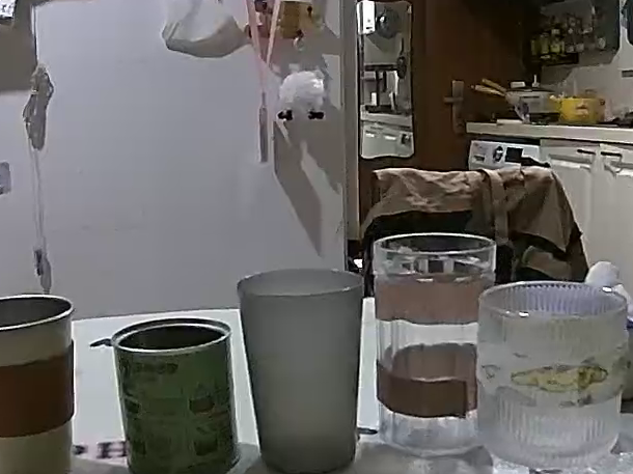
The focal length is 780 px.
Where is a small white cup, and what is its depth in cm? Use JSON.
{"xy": [10, 349], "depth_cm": 39.2}
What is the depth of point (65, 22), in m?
1.225
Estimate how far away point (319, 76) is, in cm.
137.0
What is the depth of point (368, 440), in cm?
50.0
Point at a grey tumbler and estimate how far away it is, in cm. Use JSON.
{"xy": [299, 319], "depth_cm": 42.6}
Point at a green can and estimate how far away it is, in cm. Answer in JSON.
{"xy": [172, 362], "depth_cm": 42.2}
